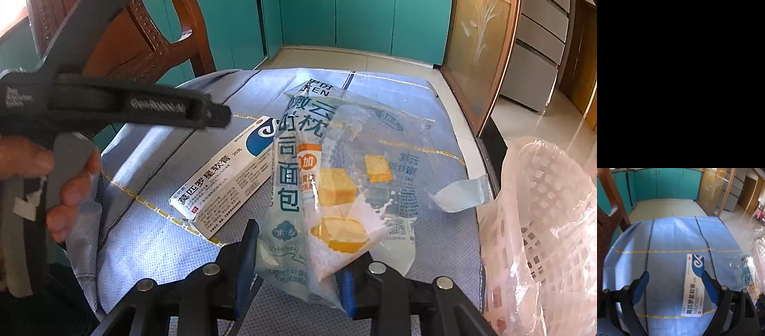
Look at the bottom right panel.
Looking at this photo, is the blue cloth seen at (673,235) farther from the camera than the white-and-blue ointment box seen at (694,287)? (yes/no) yes
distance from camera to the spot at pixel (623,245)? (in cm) Roughly 18.2 cm from the viewpoint.
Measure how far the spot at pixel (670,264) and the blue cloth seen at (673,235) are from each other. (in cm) They're about 8.9 cm apart.
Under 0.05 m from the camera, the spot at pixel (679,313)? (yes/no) no
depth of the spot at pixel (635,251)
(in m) Its depth is about 0.179 m.
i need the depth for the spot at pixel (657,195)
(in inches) The spot at pixel (657,195) sits about 48.3 in away.
